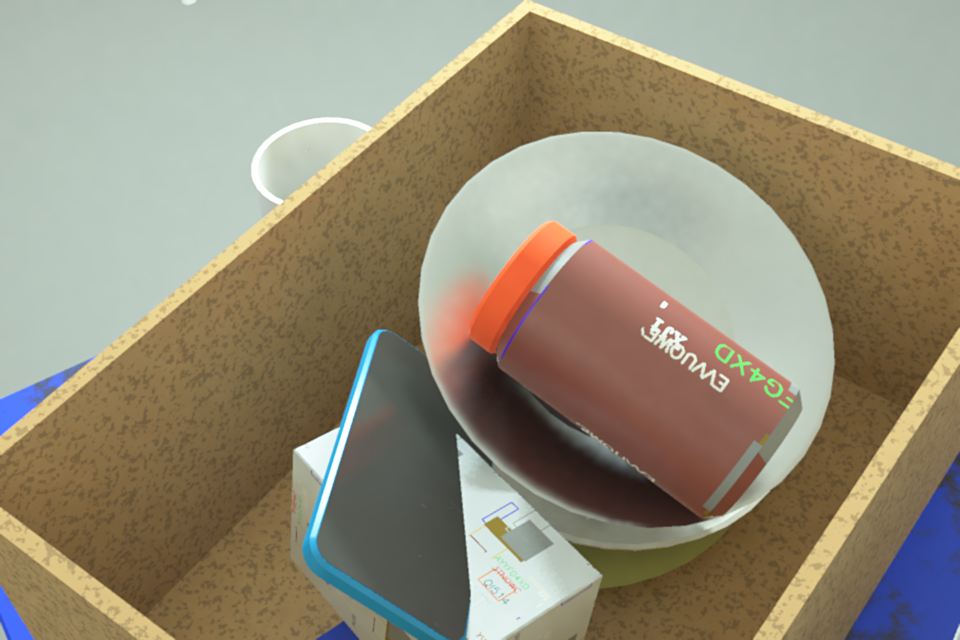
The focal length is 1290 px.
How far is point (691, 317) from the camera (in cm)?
54.2
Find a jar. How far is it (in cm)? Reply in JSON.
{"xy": [635, 369], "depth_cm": 52.4}
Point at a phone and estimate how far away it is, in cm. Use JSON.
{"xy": [396, 498], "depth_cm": 51.9}
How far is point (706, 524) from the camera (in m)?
0.641
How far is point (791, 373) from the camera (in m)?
0.612
